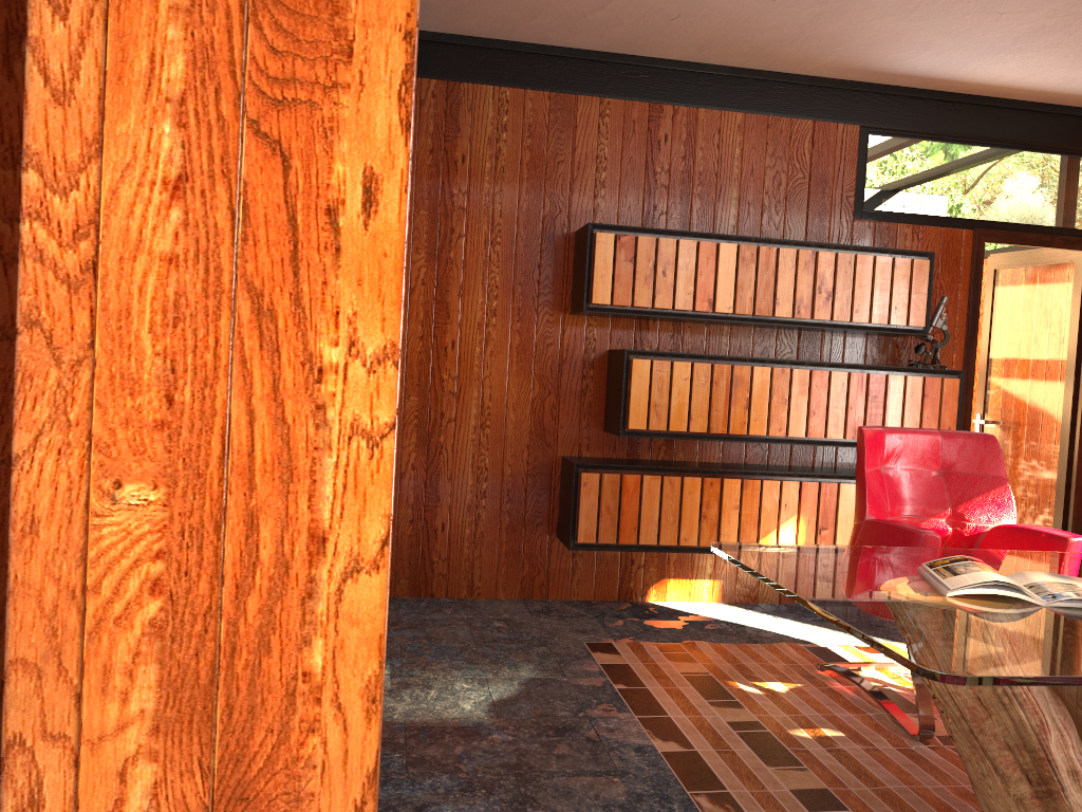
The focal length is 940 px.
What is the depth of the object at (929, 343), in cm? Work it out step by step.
Opposite edges: (944, 295), (935, 368)
Actual size ≈ 35.2 cm
Size in the image = √((944 − 935)² + (368 − 295)²) = 74 px
Depth = focal length × actual size ÷ size in the image = 940 × 35.2 ÷ 74 = 447.1 cm
